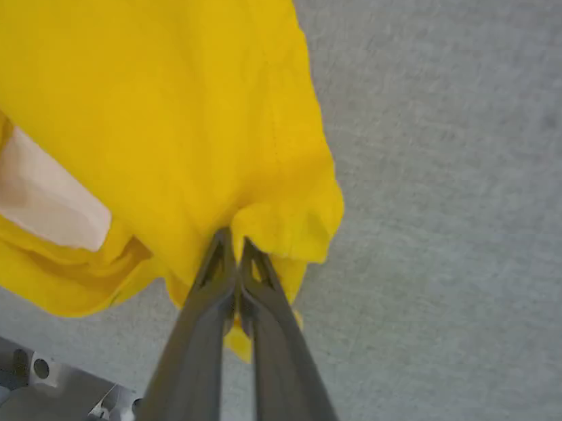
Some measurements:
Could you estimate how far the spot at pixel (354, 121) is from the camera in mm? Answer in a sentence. In camera coordinates, the spot at pixel (354, 121) has a depth of 116mm.
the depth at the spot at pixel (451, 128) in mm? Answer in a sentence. The spot at pixel (451, 128) has a depth from the camera of 113mm.
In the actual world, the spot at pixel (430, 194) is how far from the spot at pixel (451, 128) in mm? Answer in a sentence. A straight line from the spot at pixel (430, 194) to the spot at pixel (451, 128) would be 21mm long.
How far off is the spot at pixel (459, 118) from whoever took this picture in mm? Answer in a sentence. The spot at pixel (459, 118) sits 112mm from the camera.
